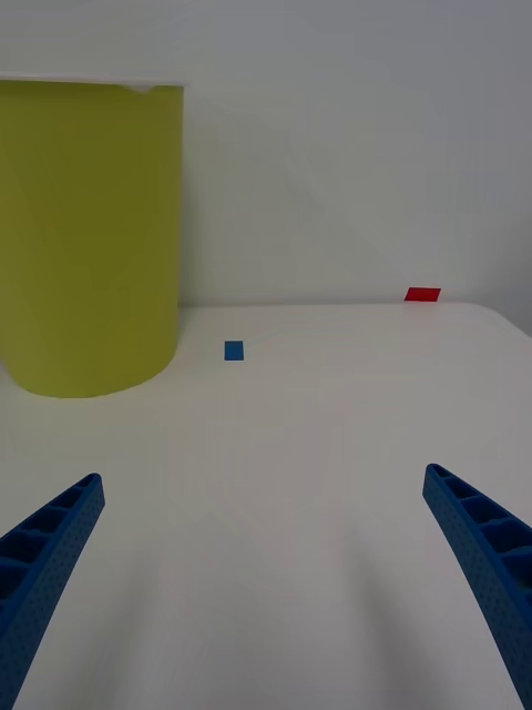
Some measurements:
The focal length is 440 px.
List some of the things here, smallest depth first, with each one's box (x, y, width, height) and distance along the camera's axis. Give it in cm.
yellow cylindrical container: [0, 81, 183, 316], 26.9 cm
blue square: [225, 341, 19, 20], 44.0 cm
red rectangle: [405, 287, 36, 15], 55.7 cm

